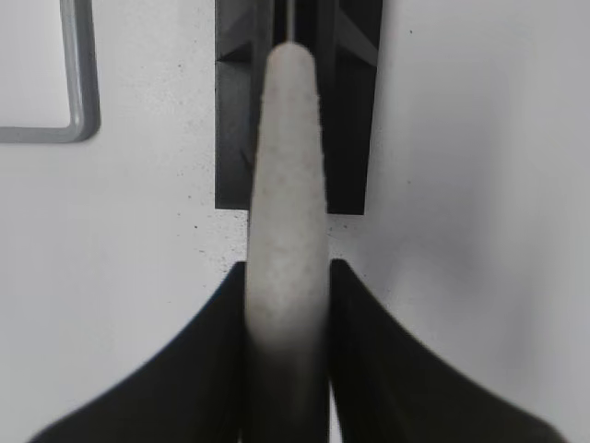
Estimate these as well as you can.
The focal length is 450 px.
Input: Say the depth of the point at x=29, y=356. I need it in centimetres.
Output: 26.5 centimetres
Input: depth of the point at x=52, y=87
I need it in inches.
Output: 8.7 inches
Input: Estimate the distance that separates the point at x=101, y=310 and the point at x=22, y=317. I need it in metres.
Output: 0.046 metres
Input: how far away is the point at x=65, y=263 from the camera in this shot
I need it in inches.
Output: 9.8 inches
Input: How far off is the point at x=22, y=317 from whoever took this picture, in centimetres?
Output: 25.8 centimetres
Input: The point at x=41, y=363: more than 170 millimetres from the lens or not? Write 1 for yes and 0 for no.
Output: 1
